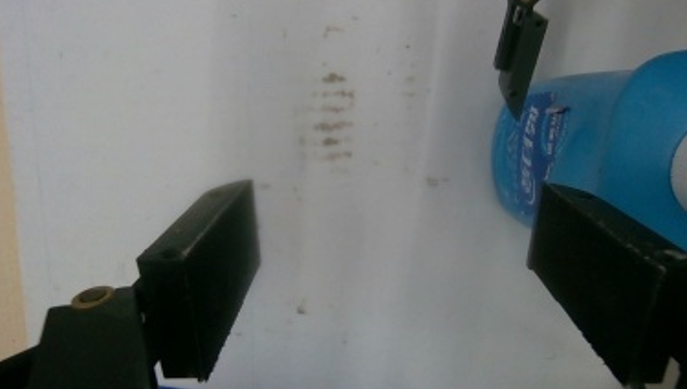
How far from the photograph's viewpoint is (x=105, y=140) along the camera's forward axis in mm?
315

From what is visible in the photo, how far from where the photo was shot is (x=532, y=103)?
0.207m

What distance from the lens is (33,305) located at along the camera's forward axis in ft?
1.137

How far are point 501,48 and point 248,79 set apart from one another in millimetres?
191

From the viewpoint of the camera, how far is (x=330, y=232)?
304mm

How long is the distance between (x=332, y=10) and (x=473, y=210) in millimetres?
174

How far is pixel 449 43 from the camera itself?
271 millimetres

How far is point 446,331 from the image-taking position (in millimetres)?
305

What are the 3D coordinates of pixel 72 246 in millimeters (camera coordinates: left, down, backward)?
(224, 43, -333)

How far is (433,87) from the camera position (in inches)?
10.93

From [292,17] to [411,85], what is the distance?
3.83 inches

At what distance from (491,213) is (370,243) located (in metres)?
0.091

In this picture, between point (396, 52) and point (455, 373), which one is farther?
point (455, 373)

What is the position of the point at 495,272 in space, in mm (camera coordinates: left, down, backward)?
(-114, 58, -293)

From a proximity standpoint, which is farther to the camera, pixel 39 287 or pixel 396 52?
pixel 39 287

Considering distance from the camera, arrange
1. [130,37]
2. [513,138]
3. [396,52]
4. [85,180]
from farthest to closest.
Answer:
[85,180] > [130,37] > [396,52] > [513,138]

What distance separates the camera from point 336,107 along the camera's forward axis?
28.8cm

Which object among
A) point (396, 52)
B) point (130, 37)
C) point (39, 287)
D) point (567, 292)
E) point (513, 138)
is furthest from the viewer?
point (39, 287)

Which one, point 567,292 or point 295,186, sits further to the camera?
point 295,186

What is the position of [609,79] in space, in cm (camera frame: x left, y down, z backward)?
(-9.7, -4.2, -14.1)

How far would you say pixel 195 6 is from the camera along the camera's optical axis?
0.949 ft

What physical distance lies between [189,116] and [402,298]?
0.697 feet

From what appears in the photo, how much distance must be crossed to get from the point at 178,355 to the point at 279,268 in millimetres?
242
